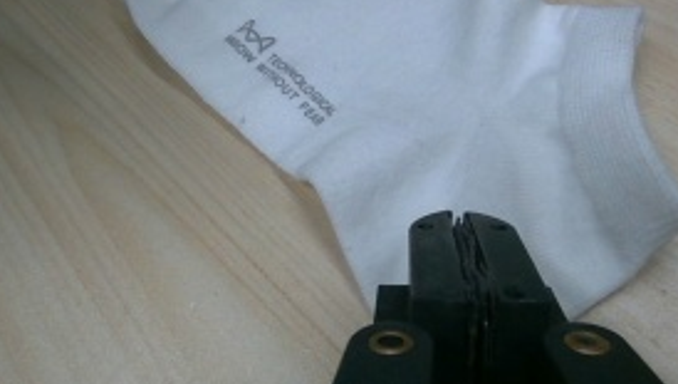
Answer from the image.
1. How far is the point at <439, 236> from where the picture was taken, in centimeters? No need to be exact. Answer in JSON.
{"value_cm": 9}
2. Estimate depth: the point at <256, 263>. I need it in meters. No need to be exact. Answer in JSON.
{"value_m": 0.13}
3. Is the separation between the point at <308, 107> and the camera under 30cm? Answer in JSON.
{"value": true}
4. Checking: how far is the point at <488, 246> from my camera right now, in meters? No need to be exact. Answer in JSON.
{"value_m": 0.08}
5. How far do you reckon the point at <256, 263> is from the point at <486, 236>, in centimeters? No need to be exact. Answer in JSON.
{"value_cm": 6}
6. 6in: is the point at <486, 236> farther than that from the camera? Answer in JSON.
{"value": false}
